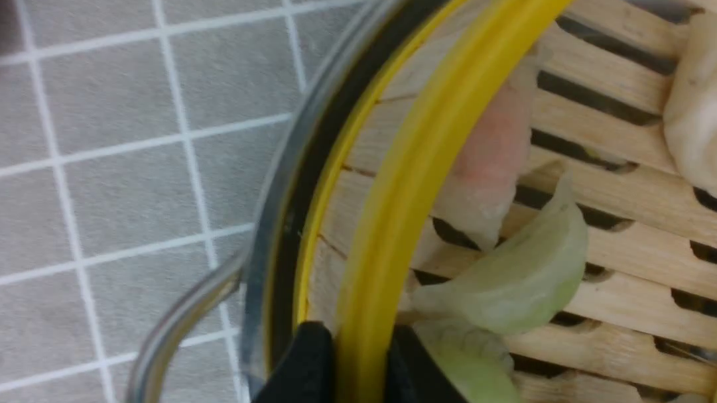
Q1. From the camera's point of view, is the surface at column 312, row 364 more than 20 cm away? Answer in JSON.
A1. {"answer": false}

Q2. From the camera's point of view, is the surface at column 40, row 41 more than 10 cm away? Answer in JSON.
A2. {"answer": true}

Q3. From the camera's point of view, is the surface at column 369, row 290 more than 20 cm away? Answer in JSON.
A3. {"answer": false}

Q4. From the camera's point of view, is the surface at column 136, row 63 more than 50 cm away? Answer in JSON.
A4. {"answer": false}

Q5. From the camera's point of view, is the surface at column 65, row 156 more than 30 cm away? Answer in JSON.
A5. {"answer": false}

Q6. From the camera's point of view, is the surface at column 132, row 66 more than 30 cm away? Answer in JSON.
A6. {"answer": false}

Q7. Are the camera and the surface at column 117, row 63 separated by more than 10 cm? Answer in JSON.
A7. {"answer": true}

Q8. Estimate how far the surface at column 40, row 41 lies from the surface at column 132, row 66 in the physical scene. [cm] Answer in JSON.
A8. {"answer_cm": 3}

